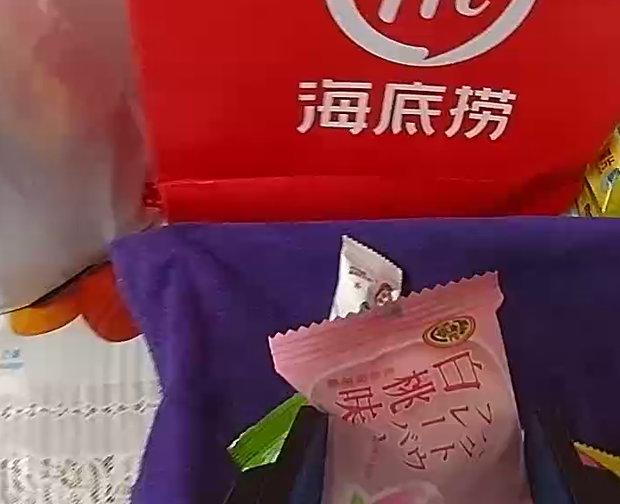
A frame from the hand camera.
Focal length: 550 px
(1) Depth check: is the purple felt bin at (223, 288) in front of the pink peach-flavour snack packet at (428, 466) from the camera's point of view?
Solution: No
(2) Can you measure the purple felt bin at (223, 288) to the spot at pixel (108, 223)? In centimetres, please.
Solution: 7.9 cm
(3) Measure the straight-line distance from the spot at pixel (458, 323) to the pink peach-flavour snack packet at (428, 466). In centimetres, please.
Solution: 3.1 cm
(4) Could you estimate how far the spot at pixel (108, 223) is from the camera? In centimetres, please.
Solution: 26.6 cm
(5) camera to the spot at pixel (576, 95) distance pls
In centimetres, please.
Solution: 22.3 cm
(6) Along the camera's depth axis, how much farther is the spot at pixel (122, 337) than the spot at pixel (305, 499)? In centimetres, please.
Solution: 16.4 cm
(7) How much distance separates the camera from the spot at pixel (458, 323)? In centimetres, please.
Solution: 11.3 cm
